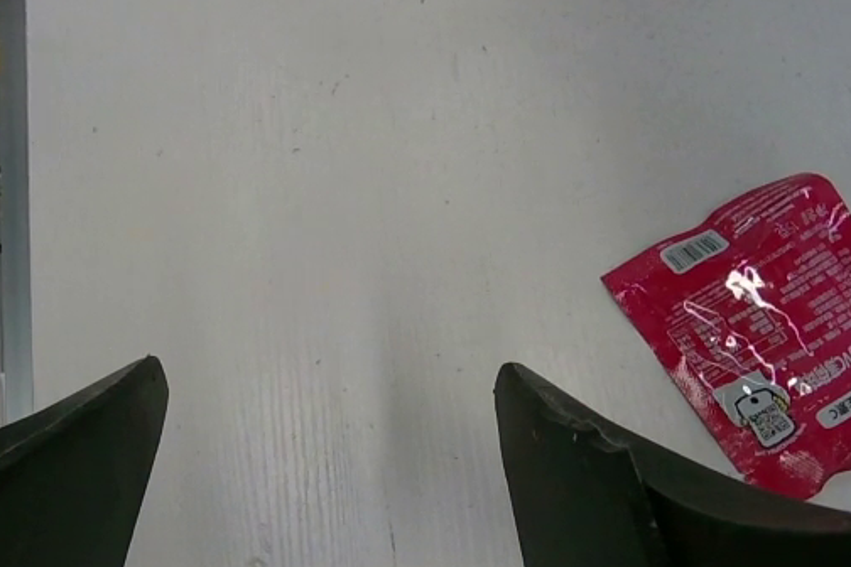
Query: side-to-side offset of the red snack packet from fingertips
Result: Right 15.7cm.
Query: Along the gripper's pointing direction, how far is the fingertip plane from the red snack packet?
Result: 7.3cm.
